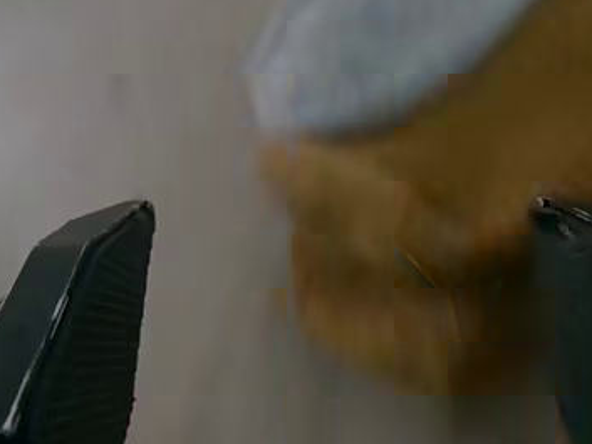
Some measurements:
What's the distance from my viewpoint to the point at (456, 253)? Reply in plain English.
I'd estimate 0.114 m.
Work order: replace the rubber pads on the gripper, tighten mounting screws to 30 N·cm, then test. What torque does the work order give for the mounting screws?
The mounting screws should be tightened to 30 N·cm.
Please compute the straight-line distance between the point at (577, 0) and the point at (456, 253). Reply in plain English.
Looks like 0.060 m.
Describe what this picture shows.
Two dark gripper jaws are at the sides, with a blurry orange-brown shape and a pale blue-grey shape between them against a plain grey background.
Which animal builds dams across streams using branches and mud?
The beaver builds dams from branches and mud.
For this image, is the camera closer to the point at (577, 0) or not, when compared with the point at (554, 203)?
No
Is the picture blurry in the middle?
Yes, it is.
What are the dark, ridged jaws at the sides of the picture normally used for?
Gripping and holding objects.
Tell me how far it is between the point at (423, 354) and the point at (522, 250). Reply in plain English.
About 0.025 m apart.
